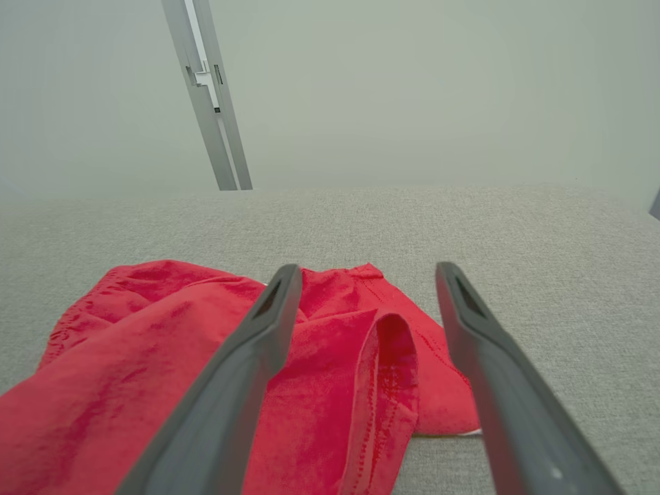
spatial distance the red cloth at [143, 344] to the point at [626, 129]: 896mm.
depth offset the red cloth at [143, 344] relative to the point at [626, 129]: -472mm.
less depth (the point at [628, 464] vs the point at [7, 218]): The point at [628, 464].
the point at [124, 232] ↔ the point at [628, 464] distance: 466mm.
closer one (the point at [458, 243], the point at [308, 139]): The point at [458, 243].
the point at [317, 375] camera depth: 169mm.
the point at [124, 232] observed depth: 392mm.
